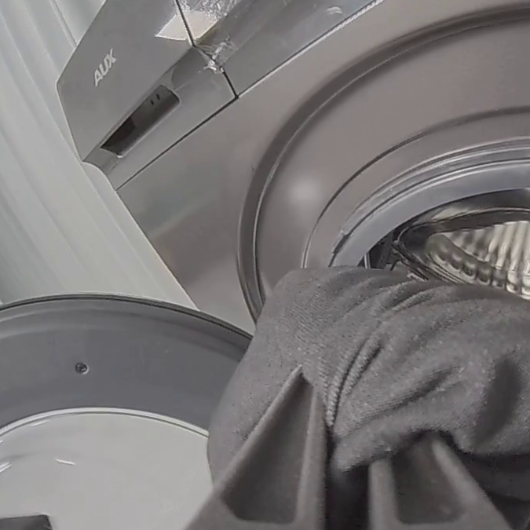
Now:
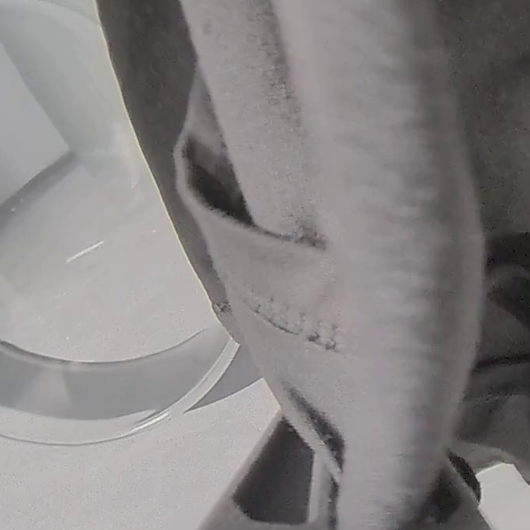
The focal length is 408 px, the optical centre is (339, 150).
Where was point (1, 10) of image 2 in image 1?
[55, 442]
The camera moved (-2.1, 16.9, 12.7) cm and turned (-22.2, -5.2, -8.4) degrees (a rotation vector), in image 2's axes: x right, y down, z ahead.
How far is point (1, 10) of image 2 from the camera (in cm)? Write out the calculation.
Match in image 1: (55, 442)
Lens distortion: too large to triangulate
Estimated depth ≈ 18.9 cm
